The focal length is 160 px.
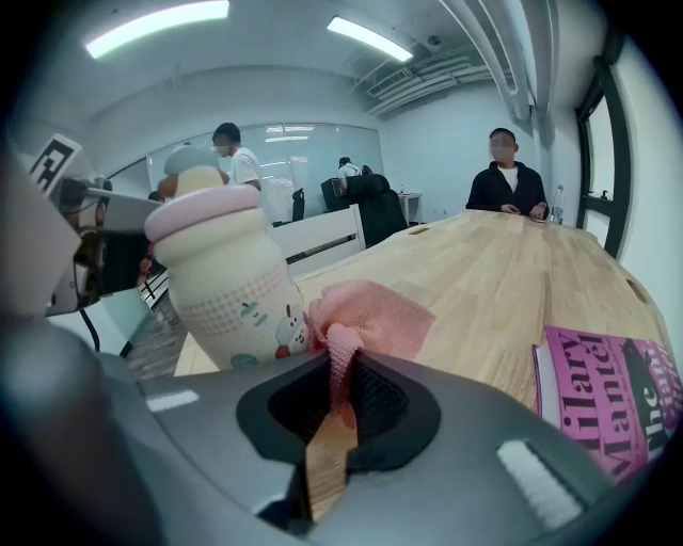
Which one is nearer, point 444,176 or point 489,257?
point 489,257

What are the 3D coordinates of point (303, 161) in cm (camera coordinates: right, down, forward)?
(-70.5, -190.6, 243.4)

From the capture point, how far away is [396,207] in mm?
1103

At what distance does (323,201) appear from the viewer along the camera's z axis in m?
2.79

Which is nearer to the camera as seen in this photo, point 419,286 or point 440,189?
point 419,286

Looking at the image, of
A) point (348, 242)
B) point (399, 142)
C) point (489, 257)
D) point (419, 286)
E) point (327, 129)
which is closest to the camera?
point (419, 286)

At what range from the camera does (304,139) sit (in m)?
2.30

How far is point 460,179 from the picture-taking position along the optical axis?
7.379 feet

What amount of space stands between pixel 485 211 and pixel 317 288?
1.05 meters

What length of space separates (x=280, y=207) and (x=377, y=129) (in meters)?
2.89

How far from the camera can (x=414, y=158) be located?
2.74 metres

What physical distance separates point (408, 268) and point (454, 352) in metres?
0.20

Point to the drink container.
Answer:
(219, 271)

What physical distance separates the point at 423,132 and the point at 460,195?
1.43 m

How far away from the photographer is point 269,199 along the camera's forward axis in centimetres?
235.7

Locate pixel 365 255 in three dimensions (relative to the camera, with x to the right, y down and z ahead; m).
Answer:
(0.056, -0.041, 0.416)

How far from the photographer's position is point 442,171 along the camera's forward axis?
244.0 centimetres

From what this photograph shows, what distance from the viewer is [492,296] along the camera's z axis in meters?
0.18
